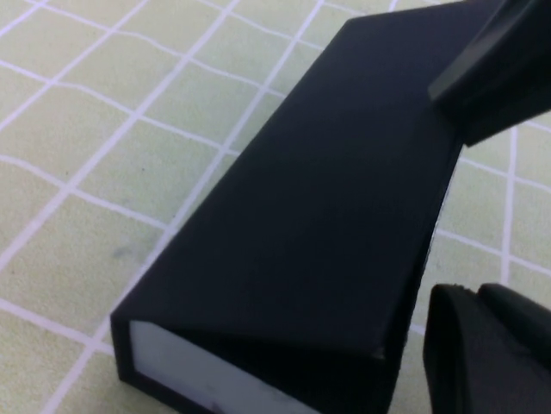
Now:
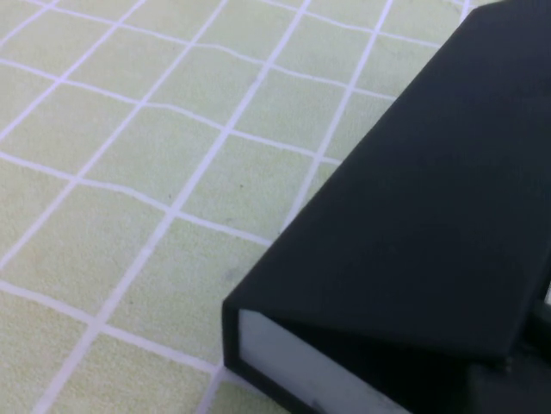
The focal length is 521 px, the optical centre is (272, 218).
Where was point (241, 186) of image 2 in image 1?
[143, 170]
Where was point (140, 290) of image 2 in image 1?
[23, 261]
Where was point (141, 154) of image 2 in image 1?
[44, 131]
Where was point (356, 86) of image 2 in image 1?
[270, 87]
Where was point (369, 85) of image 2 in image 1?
[282, 88]
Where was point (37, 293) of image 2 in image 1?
out of view
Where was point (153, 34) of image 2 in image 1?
[74, 16]
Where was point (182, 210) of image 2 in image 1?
[78, 187]
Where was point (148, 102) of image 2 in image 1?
[59, 81]
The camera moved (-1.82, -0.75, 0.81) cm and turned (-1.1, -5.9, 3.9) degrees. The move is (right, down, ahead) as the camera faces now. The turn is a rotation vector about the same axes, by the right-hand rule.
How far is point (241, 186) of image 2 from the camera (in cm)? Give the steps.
In image 1: (143, 170)
Lens distortion: small
Corrected for the turn = (143, 170) rotated by (1.1, 5.9, -3.9) degrees = (195, 168)
Shift in x = 195 − 241 = -46 px
Pixels from centre = 195 − 272 = -77 px
Depth = (focal length × move right − pixels from centre × move ahead) ÷ shift = (521 × (-1.82) − (-77) × 0.81) ÷ (-46) = (-948.22 − (-62.37)) ÷ (-46) = -885.85 ÷ (-46) = 19.3 cm
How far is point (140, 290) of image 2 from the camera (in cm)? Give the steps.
In image 1: (23, 261)
Lens distortion: small
Corrected for the turn = (23, 261) rotated by (1.1, 5.9, -3.9) degrees = (89, 264)
Shift in x = 89 − 140 = -51 px
Pixels from centre = 89 − 272 = -183 px
Depth = (focal length × move right − pixels from centre × move ahead) ÷ shift = (521 × (-1.82) − (-183) × 0.81) ÷ (-51) = (-948.22 − (-148.23)) ÷ (-51) = -799.99 ÷ (-51) = 15.7 cm
